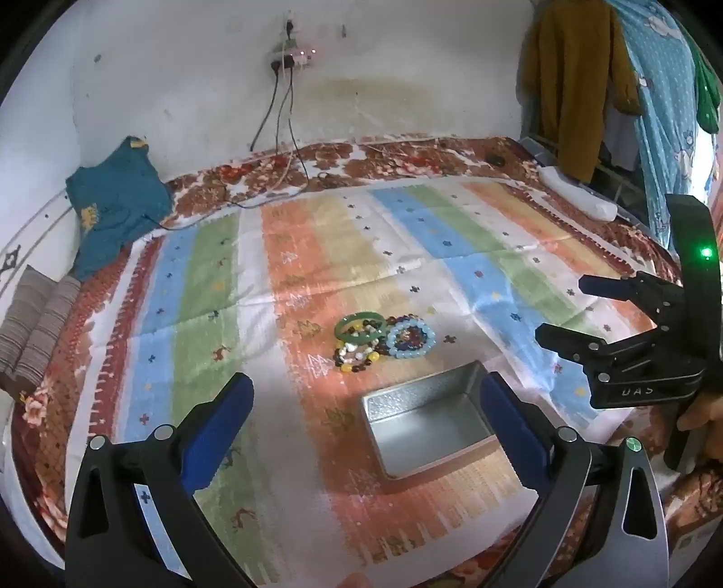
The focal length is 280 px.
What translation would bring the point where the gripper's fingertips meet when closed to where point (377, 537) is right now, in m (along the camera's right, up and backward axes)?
(0.010, -0.191, -0.059)

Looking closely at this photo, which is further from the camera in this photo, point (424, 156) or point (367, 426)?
point (424, 156)

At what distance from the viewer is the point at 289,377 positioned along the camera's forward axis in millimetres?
332

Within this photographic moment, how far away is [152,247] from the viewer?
22.34 inches

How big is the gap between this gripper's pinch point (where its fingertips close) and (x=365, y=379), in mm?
225

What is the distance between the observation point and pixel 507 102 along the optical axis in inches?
39.58

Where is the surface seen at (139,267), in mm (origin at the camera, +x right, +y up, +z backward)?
(-560, 77, -512)

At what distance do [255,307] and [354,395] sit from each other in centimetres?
21.9

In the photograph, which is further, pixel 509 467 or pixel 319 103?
pixel 319 103

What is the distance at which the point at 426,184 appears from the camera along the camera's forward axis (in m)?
0.84

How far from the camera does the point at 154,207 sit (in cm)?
66.2

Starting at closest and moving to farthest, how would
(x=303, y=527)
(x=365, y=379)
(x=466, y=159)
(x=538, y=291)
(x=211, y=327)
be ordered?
1. (x=303, y=527)
2. (x=365, y=379)
3. (x=211, y=327)
4. (x=538, y=291)
5. (x=466, y=159)

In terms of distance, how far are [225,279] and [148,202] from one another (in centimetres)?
54.4

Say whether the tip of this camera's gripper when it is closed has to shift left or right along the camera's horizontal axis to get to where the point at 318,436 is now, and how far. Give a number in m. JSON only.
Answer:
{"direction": "left", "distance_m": 0.052}

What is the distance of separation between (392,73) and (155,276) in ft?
3.55

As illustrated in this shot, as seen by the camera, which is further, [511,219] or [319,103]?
[319,103]

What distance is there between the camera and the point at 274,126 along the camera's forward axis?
87.1 centimetres

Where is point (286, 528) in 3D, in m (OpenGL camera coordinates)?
(-0.077, -0.222, -0.190)

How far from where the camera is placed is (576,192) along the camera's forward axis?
80.7 cm

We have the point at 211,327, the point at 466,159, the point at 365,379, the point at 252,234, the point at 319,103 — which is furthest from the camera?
the point at 466,159

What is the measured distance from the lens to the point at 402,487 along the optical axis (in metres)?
0.23

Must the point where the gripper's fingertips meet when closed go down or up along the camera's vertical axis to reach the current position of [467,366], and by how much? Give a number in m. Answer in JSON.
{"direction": "down", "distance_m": 0.040}

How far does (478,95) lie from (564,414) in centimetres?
132.9

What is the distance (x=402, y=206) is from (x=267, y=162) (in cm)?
56.8

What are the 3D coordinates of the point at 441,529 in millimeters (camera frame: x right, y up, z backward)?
(72, -222, -191)

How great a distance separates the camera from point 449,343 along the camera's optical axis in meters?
0.38

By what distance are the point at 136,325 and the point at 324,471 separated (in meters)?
0.43
